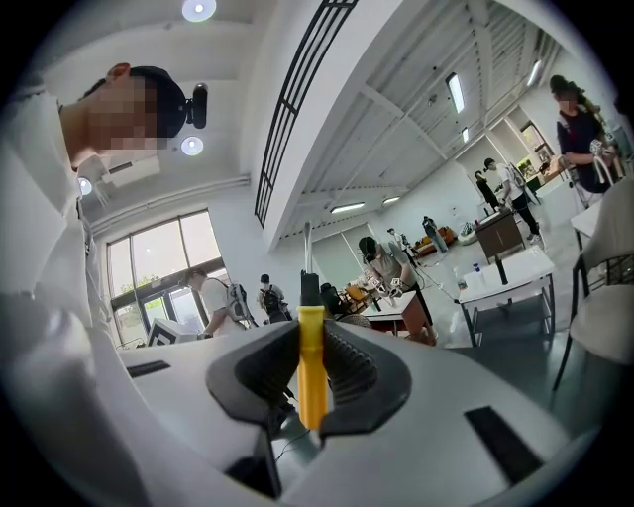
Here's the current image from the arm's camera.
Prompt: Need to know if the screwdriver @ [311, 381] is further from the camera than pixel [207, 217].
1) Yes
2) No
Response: 2)

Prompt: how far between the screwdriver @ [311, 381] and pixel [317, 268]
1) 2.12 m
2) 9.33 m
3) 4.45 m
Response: 3)

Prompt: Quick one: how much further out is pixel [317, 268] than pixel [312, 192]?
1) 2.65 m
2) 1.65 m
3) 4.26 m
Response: 2)

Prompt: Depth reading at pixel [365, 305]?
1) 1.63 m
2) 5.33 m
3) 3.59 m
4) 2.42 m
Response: 3)

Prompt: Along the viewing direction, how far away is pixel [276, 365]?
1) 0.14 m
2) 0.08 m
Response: 2)

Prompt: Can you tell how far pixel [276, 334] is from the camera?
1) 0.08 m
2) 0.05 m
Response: 1)

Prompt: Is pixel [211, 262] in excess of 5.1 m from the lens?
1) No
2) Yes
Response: 1)

